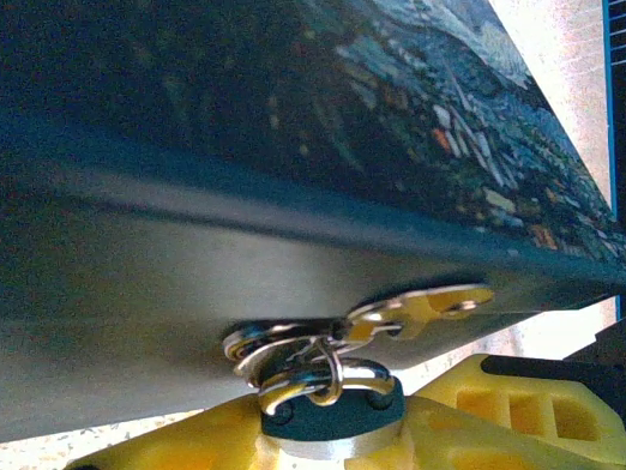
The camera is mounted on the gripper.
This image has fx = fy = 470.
point 617,150/the padlock seen at 327,420 closer to camera:
padlock seen at 327,420
distance from camera to the metal hasp seen at 419,308 (inches):
2.6
depth reading for point 608,359 (inches):
5.5
point 205,284 depth value (inches):
1.9
range point 205,284 to the metal hasp seen at 419,308 (inches):
1.3
estimated depth of the silvery shackle seen at 313,378 (inches):
2.8
z offset point 423,17 from point 143,90 (inches):
1.9
